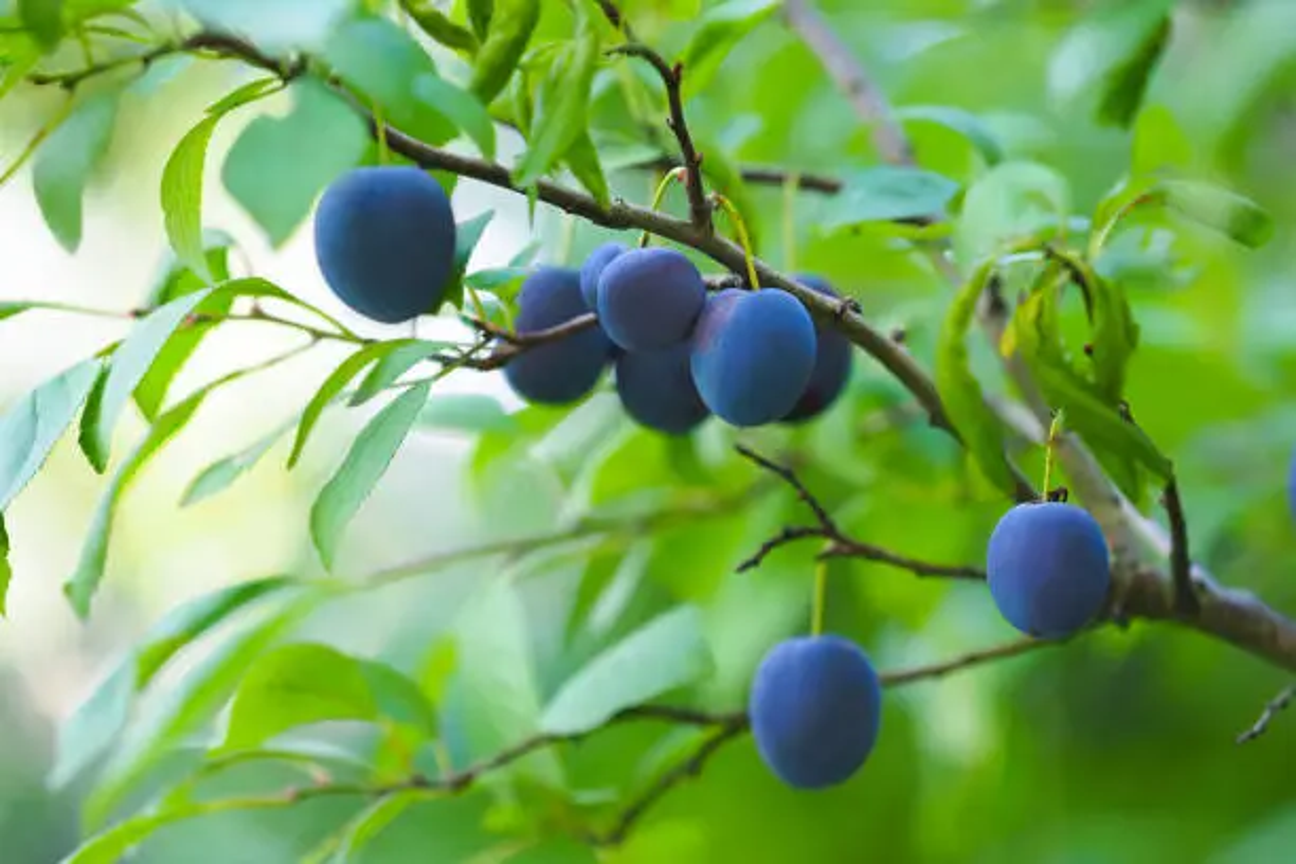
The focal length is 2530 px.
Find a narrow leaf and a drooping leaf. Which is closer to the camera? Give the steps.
Narrow leaf: pixel (363, 469), depth ≈ 50.7 cm
Drooping leaf: pixel (142, 672), depth ≈ 59.6 cm
Comparison: 50.7 < 59.6
Closer to the camera: narrow leaf
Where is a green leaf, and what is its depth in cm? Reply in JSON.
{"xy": [121, 486], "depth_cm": 52.0}
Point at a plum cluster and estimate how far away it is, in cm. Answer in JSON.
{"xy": [680, 342], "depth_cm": 52.6}
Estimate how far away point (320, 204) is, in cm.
51.5
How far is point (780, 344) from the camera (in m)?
0.492
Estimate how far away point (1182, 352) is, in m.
0.798
